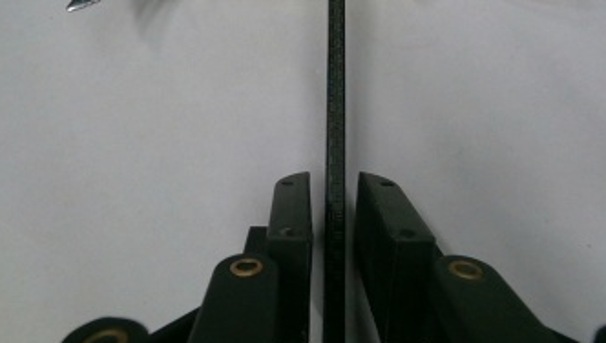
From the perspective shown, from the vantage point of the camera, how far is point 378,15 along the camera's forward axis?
133 mm

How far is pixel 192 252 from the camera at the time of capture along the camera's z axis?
112mm

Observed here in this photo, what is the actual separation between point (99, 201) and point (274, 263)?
77 mm

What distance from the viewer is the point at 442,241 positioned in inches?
4.28

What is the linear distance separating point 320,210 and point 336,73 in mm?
35

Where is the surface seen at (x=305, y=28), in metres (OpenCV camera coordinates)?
(0.001, -0.048, 0.134)

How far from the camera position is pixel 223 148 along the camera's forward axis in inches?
4.79

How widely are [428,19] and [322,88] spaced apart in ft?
0.141

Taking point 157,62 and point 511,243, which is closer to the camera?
point 511,243

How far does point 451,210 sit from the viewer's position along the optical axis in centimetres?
11.1

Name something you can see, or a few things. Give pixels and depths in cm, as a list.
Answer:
- black chopstick (333, 73): 10.1 cm

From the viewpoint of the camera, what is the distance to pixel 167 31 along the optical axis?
0.450 feet

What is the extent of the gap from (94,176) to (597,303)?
145 millimetres

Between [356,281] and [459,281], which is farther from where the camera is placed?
[356,281]

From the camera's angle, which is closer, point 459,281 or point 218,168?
point 459,281

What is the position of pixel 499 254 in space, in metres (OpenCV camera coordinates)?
(0.052, 0.022, 0.107)

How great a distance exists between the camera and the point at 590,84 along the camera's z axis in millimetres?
121

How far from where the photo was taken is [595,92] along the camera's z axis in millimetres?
120
